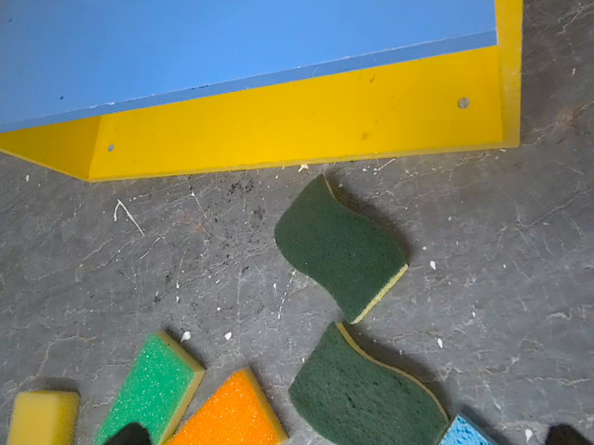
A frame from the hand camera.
If you stood facing the lens, would the green sponge at (335, 244) be on your right compared to the orange sponge at (231, 437)? -> no
In the camera's view, which way would the green sponge at (335, 244) need to slide to line up with the orange sponge at (231, 437): right or left? -> left
